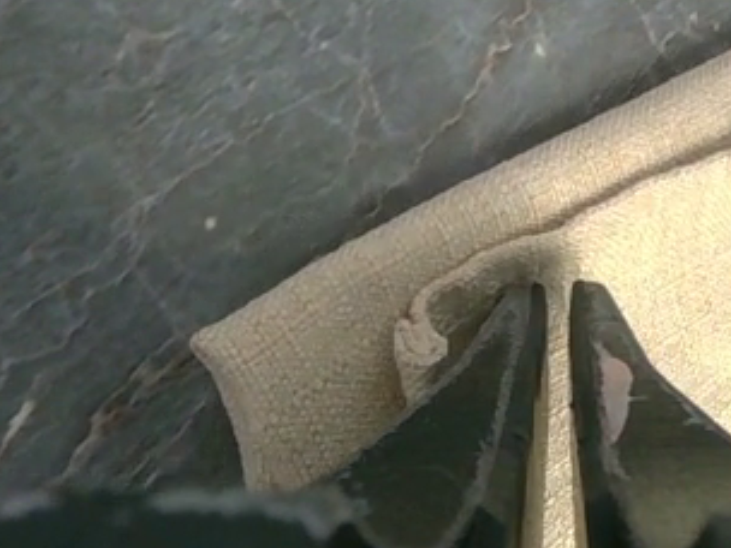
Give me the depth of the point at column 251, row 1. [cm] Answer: roughly 13.0 cm
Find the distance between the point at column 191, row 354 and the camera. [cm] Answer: roughly 13.3 cm
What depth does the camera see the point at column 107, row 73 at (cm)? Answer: roughly 12.4 cm
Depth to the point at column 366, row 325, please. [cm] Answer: roughly 14.0 cm
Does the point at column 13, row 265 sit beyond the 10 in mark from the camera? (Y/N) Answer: N
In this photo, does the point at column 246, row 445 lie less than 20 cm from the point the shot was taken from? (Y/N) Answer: Y
